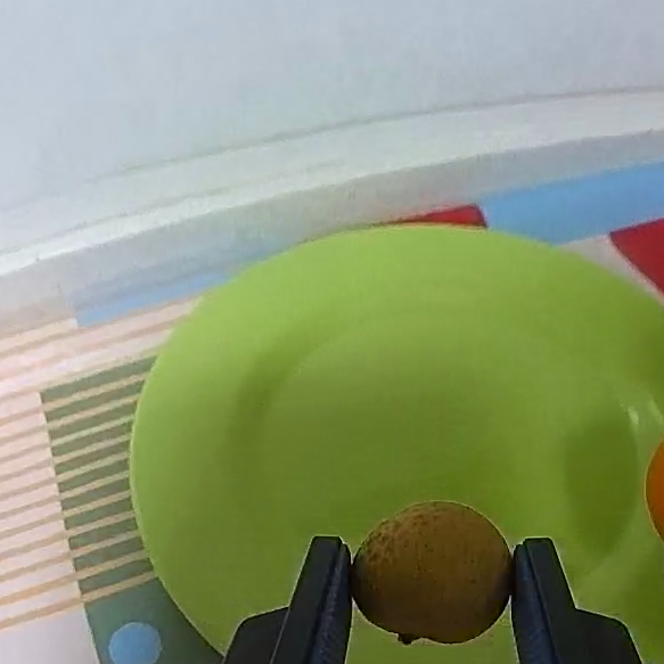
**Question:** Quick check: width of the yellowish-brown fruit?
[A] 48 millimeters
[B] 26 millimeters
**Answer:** [B] 26 millimeters

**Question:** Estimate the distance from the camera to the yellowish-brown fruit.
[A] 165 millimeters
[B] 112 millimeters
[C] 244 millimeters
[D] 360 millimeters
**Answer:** [B] 112 millimeters

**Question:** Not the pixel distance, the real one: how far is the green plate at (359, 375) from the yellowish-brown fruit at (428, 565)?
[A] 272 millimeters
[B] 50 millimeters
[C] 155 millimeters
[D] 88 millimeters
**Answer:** [C] 155 millimeters

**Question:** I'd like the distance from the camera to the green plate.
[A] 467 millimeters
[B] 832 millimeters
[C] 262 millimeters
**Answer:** [C] 262 millimeters

